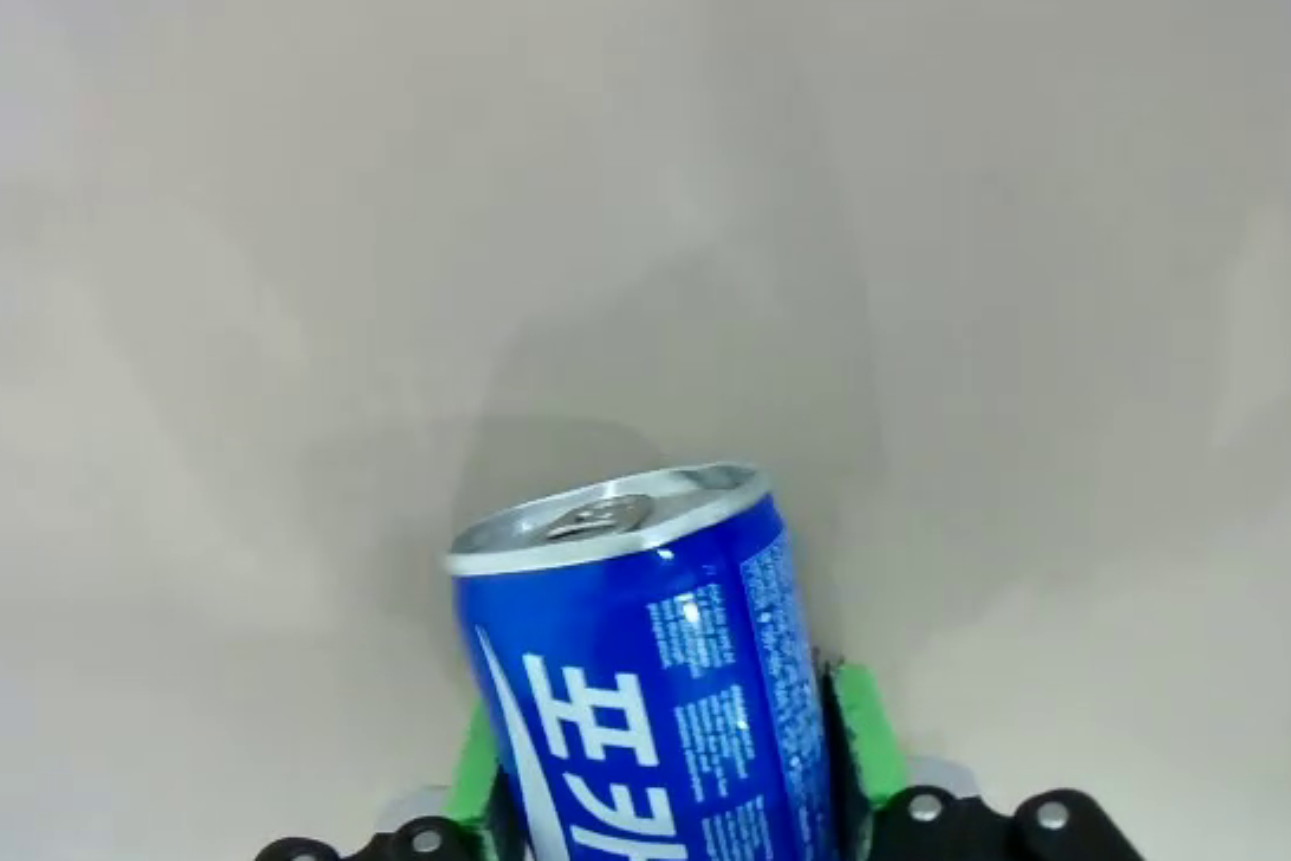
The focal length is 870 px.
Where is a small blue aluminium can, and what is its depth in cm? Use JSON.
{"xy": [632, 620], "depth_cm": 9.9}
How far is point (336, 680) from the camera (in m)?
0.161
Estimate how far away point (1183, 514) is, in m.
0.159
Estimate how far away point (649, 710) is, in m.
0.100
